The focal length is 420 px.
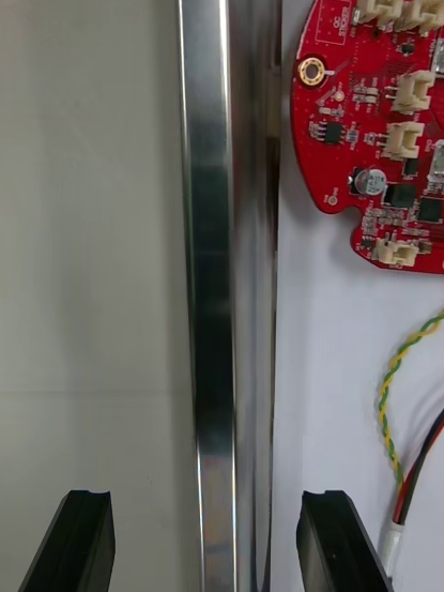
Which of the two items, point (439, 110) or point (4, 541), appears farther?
point (4, 541)

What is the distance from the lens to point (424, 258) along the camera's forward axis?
4.66 inches

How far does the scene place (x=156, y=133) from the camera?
0.117m

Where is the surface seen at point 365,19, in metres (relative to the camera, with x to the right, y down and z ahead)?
(0.033, -0.064, 0.098)

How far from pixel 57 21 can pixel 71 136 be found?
29 mm

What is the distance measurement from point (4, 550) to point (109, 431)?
0.228ft

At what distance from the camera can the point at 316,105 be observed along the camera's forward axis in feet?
0.340

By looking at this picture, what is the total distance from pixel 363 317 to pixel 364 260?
0.018 metres

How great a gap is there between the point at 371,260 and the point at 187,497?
0.337ft

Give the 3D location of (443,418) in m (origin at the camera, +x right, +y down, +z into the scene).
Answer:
(0.072, 0.040, 0.138)

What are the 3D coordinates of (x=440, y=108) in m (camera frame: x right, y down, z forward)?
(0.055, -0.047, 0.107)

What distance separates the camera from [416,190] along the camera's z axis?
0.112 m

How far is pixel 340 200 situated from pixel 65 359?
0.097 m

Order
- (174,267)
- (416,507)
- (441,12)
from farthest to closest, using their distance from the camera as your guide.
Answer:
(416,507)
(174,267)
(441,12)

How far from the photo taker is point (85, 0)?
110 mm

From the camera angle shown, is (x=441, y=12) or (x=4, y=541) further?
(x=4, y=541)

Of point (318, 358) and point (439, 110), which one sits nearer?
point (439, 110)

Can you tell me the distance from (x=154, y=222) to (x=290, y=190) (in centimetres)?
4.0

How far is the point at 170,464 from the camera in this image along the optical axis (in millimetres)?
146

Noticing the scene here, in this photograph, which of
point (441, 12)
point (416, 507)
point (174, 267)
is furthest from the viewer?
point (416, 507)

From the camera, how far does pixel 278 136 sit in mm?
118

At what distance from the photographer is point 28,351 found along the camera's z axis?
136 millimetres

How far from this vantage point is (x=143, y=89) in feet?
0.376
